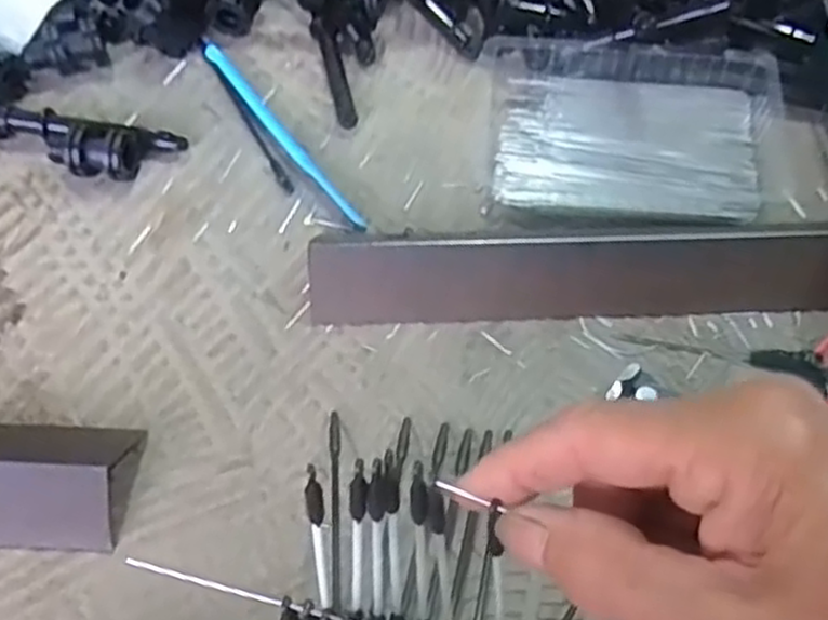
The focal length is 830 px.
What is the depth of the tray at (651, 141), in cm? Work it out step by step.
Edge pixels: (498, 103), (779, 116)
True size ≈ 13.8 cm
Size in the image = √((779 - 498)² + (116 - 103)²) = 281 px
Distance from the camera = focal length · true size / size in the image = 830 · 13.8 / 281 = 40.8 cm
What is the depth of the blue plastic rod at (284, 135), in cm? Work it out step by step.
Edge pixels: (201, 42), (361, 231)
True size ≈ 12.1 cm
Size in the image = √((361 - 201)² + (231 - 42)²) = 248 px
Distance from the camera = focal length · true size / size in the image = 830 · 12.1 / 248 = 40.5 cm
